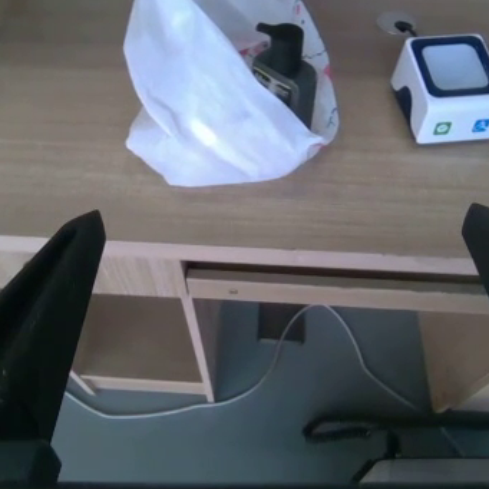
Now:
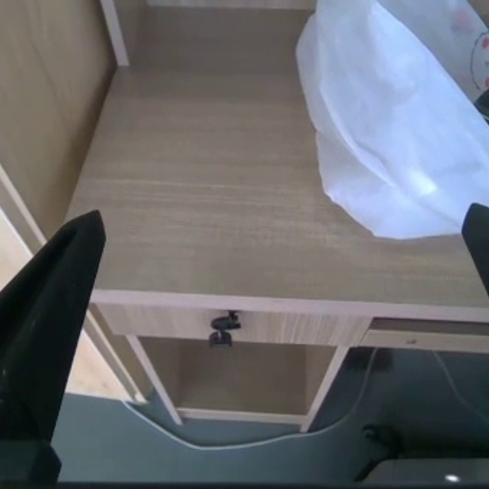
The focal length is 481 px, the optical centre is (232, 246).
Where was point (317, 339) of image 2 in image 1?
[145, 287]
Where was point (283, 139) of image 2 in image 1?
[115, 102]
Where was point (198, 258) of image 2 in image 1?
[7, 205]
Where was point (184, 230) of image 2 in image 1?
[0, 180]
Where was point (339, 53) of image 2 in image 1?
[140, 17]
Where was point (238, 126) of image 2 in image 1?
[77, 91]
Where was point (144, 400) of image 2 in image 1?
hidden
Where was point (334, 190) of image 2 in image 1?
[133, 142]
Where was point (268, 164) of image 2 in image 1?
[95, 123]
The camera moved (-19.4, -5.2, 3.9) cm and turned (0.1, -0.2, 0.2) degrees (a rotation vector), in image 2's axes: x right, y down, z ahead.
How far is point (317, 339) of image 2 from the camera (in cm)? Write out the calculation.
Match in image 1: (145, 287)
Lens distortion: small
Without the rotation = (145, 287) rotated by (-0.1, 0.2, -0.2) degrees = (147, 288)
Shift in x = 147 - 317 = -170 px
Pixels from centre = 147 - 232 = -85 px
Depth = (focal length * move right - pixels from centre * move ahead) / shift = (481 * (-19.4) - (-85) * 3.9) / (-170) = (-9331.4 - (-331.5)) / (-170) = -8999.9 / (-170) = 52.9 cm
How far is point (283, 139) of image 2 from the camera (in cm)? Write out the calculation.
Match in image 1: (115, 102)
Lens distortion: small
Without the rotation = (115, 102) rotated by (-0.1, 0.2, -0.2) degrees = (116, 103)
Shift in x = 116 - 283 = -167 px
Pixels from centre = 116 - 232 = -116 px
Depth = (focal length * move right - pixels from centre * move ahead) / shift = (481 * (-19.4) - (-116) * 3.9) / (-167) = (-9331.4 - (-452.4)) / (-167) = -8879 / (-167) = 53.2 cm
